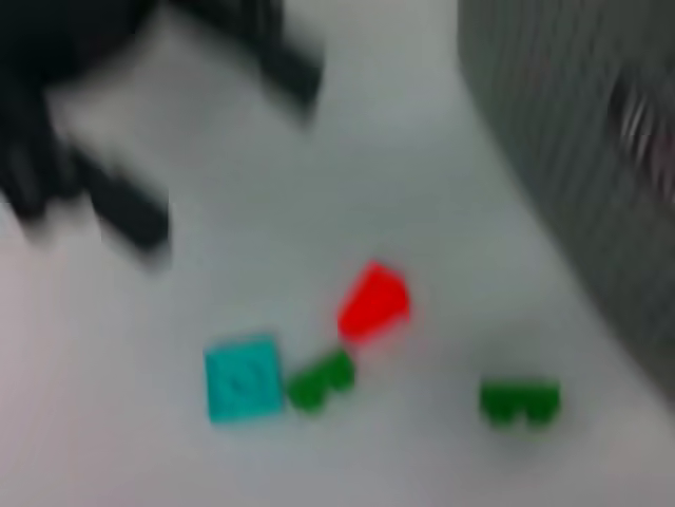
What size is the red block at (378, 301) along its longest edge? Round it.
4 centimetres
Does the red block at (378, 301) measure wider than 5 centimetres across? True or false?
false
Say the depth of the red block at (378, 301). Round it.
28 centimetres
